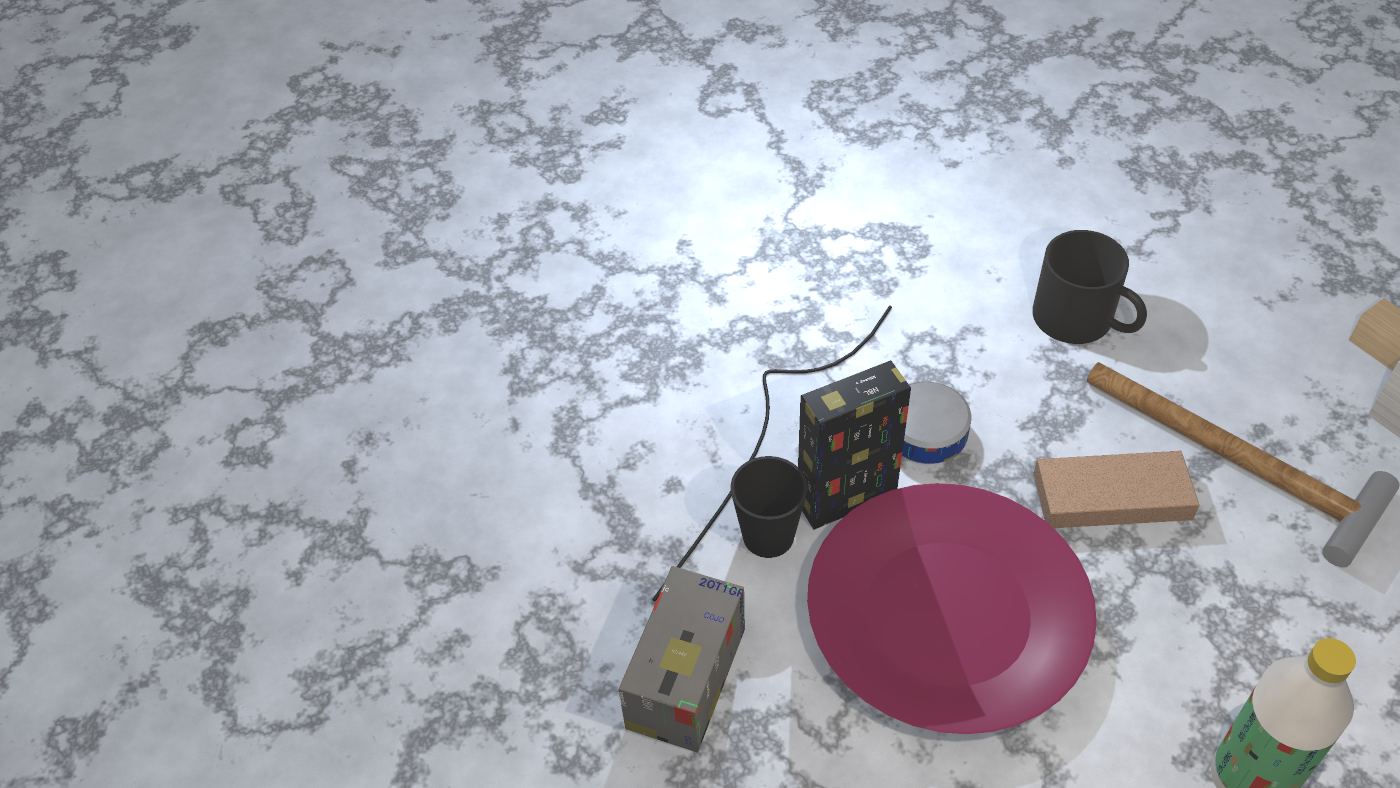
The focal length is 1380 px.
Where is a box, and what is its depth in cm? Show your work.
Location: (683, 658)
Endpoints: (652, 737), (712, 578)
Apparent span = √((712 - 652)² + (737 - 578)²) = 170 px
Actual span ≈ 14.7 cm
Depth = focal length · actual span / apparent span = 1380 · 14.7 / 170 = 119.3 cm
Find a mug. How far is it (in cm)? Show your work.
Location: (1082, 305)
Endpoints: (1070, 231), (1095, 339)
Apparent span = √((1095 - 1070)² + (339 - 231)²) = 111 px
Actual span ≈ 11.8 cm
Depth = focal length · actual span / apparent span = 1380 · 11.8 / 111 = 146.7 cm
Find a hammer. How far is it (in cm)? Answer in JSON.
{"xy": [1264, 465], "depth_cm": 134.6}
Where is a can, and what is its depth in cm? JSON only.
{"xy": [935, 423], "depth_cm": 137.7}
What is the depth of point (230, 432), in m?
1.45
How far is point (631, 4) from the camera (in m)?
1.89
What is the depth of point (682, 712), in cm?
115.0
